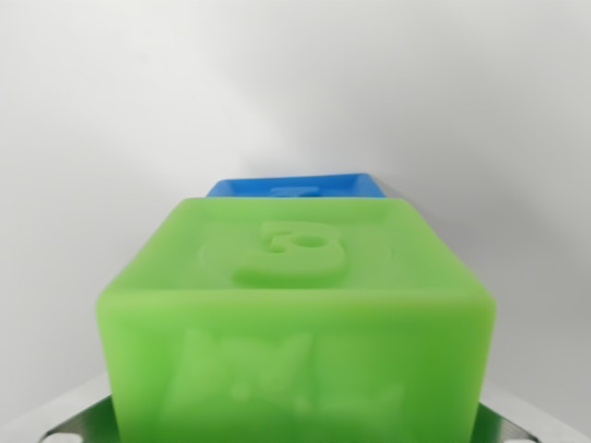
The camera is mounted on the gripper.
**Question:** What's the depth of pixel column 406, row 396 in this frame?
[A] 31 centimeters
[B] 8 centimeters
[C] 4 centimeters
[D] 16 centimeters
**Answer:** B

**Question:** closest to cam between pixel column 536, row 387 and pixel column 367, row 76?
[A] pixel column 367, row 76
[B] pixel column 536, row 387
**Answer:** A

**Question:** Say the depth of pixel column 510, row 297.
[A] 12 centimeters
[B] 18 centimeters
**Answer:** B

